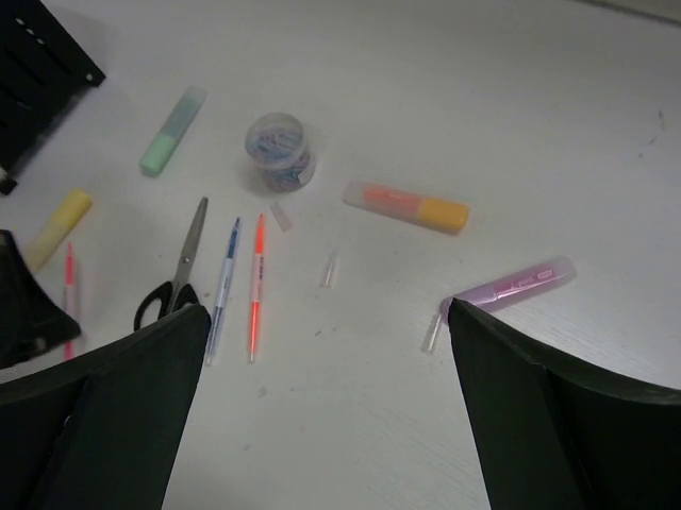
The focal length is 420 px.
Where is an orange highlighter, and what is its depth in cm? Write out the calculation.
Position in the image: (421, 209)
Opposite edges: (345, 190), (467, 221)
Apparent size = √((467 - 345)² + (221 - 190)²) = 126 px
Real size ≈ 12.1 cm
Depth = focal length × real size / apparent size = 420 × 12.1 / 126 = 40.3 cm
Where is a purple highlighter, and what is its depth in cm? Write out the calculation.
Position in the image: (493, 296)
Opposite edges: (511, 275), (520, 300)
Apparent size = √((520 - 511)² + (300 - 275)²) = 27 px
Real size ≈ 2.3 cm
Depth = focal length × real size / apparent size = 420 × 2.3 / 27 = 35.8 cm
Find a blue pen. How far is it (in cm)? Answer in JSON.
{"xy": [228, 266], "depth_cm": 40.9}
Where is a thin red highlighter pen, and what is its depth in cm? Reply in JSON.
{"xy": [259, 257], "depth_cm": 40.5}
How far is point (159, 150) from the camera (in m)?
0.45
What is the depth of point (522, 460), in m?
0.09
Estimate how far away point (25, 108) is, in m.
0.46
